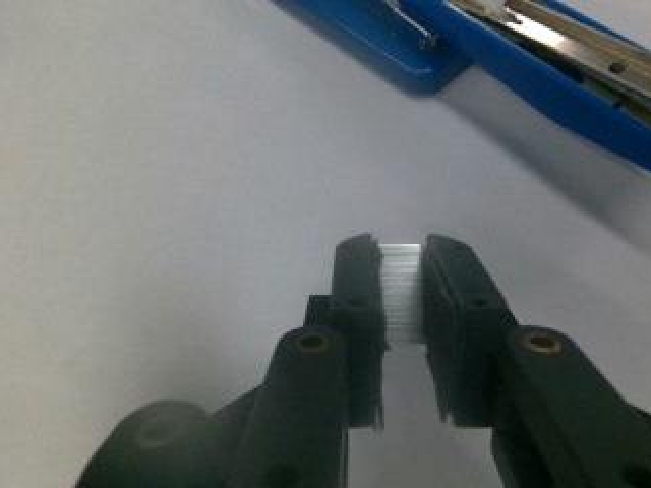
viewer distance to point x=481, y=383 = 7.3cm
camera-nearest of point x=593, y=238 and point x=365, y=338 = point x=365, y=338
more remote of point x=442, y=43 and point x=60, y=167 = point x=60, y=167
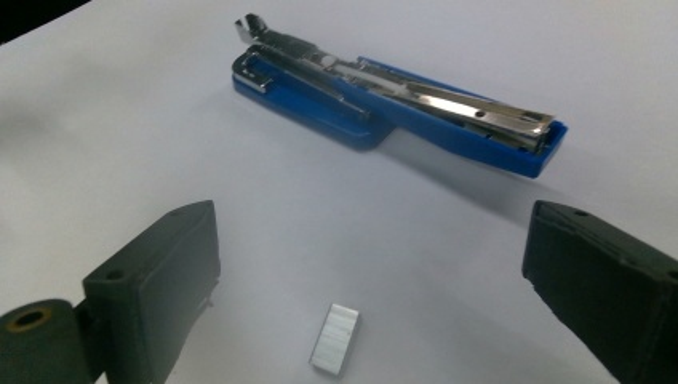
viewer distance to point x=658, y=68 = 19.1cm
camera-nearest of point x=171, y=269 and point x=454, y=176 = point x=171, y=269
more remote of point x=114, y=90 and point x=263, y=92 = point x=114, y=90
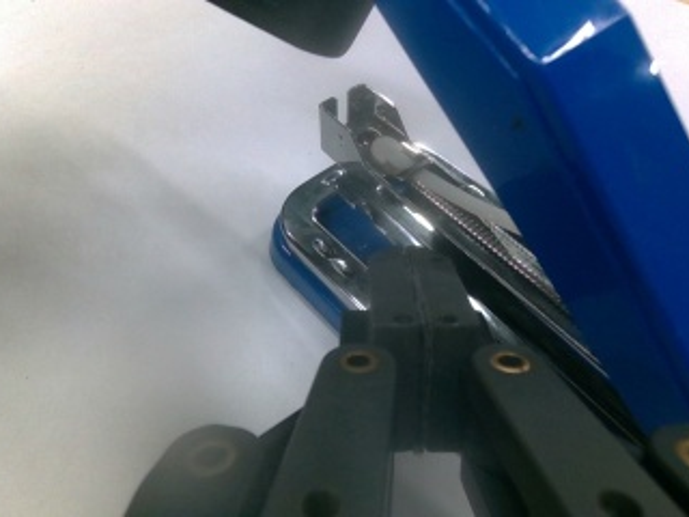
viewer distance to point x=162, y=162 = 16.4cm
camera-nearest of point x=177, y=345 and point x=315, y=87 = point x=177, y=345
more remote of point x=44, y=184 and point x=16, y=328 = point x=44, y=184
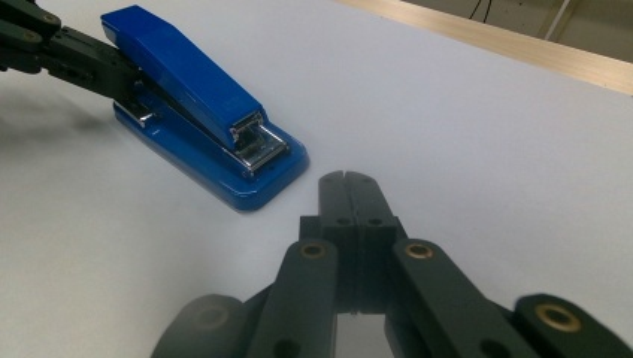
viewer distance to point x=432, y=148 = 18.7cm
camera-nearest of point x=417, y=146 and point x=72, y=318 = point x=72, y=318
more remote of point x=175, y=275 and point x=354, y=139 = point x=354, y=139
